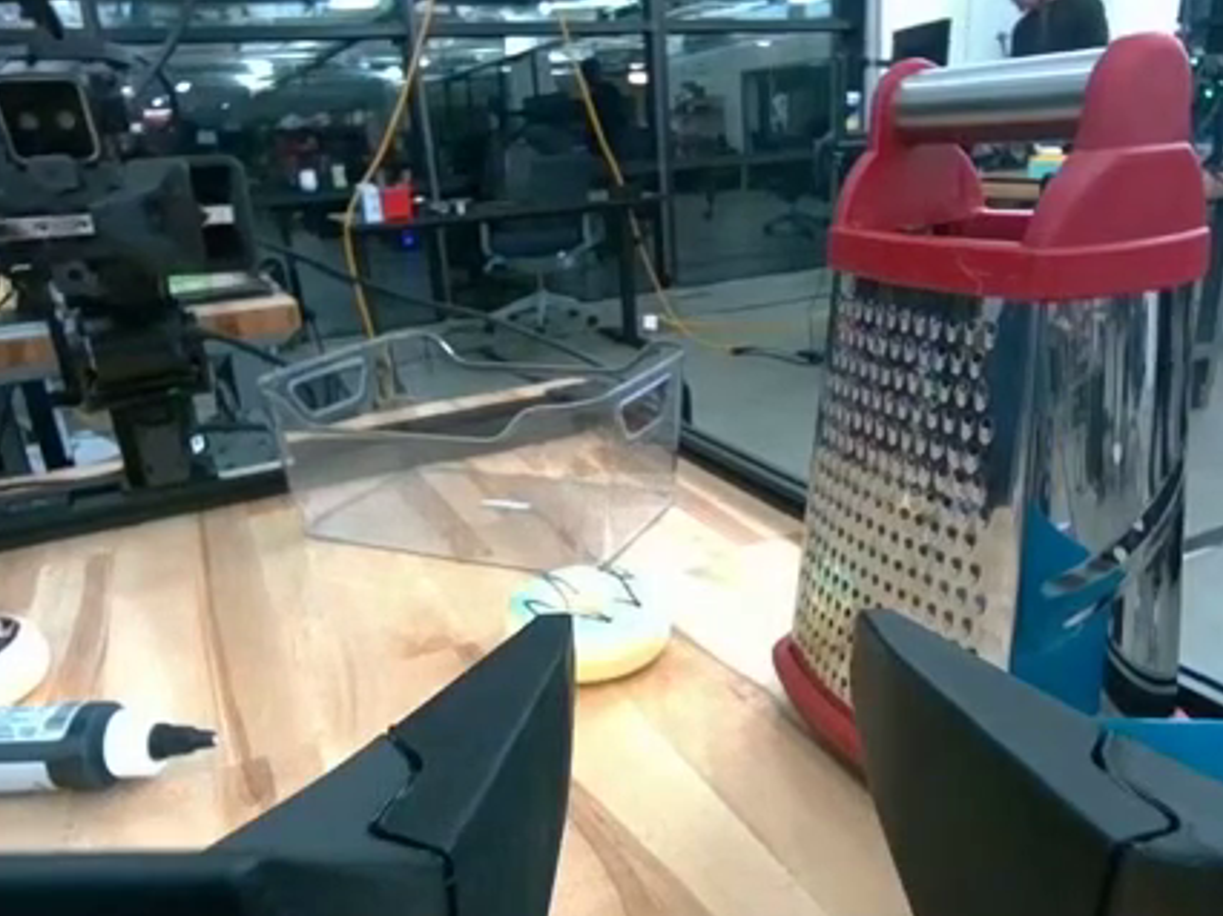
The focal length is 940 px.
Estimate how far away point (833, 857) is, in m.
0.329
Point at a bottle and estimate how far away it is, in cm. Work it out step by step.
Location: (78, 745)
Edges: (56, 706), (60, 789)
Apparent size = sqrt((60 - 56)^2 + (789 - 706)^2) = 83 px
True size ≈ 3.4 cm
Distance from the camera = focal length * true size / apparent size = 940 * 3.4 / 83 = 38.5 cm
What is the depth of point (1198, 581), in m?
2.250
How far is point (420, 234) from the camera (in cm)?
430.9
